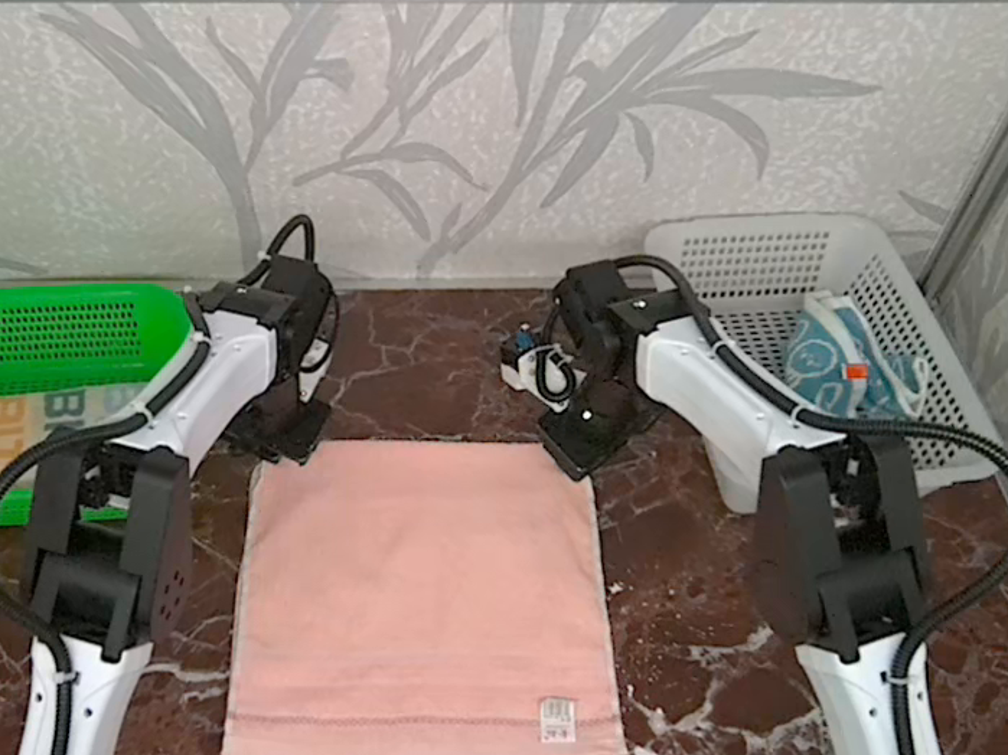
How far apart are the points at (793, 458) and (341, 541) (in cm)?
48.3
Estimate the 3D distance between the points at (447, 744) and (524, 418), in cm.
36.8
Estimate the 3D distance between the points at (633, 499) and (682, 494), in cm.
5.0
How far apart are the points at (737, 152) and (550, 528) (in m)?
0.466
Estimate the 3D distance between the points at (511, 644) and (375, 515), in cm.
18.0
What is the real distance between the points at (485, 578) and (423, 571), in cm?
5.8
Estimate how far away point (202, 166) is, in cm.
116.0
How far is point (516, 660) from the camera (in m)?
0.938
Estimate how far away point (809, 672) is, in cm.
68.7
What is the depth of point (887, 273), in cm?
113.2
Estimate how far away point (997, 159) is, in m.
1.123
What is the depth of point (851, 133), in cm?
113.4
